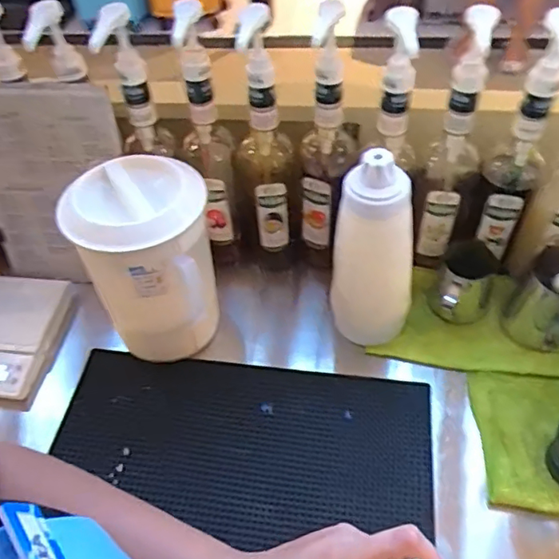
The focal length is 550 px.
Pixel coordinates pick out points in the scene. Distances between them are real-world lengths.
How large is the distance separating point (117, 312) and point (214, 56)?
6.769ft

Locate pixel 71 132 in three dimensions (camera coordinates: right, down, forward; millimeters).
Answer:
(-247, -175, 655)

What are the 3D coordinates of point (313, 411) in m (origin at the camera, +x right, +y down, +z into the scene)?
(0.042, 0.163, 0.680)

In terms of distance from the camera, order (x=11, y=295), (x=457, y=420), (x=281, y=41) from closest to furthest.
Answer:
(x=11, y=295) → (x=457, y=420) → (x=281, y=41)

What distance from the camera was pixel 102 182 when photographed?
23.30 inches

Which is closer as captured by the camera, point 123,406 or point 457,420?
point 123,406

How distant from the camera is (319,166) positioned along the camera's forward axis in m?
0.695

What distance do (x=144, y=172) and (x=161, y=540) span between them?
39.6 centimetres

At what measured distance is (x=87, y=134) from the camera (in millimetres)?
660

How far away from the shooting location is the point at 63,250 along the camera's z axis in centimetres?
76.9

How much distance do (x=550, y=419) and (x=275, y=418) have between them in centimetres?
32.4

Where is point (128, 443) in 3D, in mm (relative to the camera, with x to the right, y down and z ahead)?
(-181, 197, 662)

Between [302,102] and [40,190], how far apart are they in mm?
353

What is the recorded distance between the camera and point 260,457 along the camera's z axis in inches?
25.97

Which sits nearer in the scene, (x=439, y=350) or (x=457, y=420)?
(x=439, y=350)

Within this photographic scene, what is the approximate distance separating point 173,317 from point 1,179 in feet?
0.921

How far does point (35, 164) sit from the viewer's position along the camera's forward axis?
0.677m

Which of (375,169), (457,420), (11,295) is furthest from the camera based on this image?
(457,420)

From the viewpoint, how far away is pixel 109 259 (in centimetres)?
56.9

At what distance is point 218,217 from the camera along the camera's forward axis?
0.748 meters

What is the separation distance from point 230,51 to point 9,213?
1918 mm

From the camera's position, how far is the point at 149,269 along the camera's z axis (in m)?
0.578
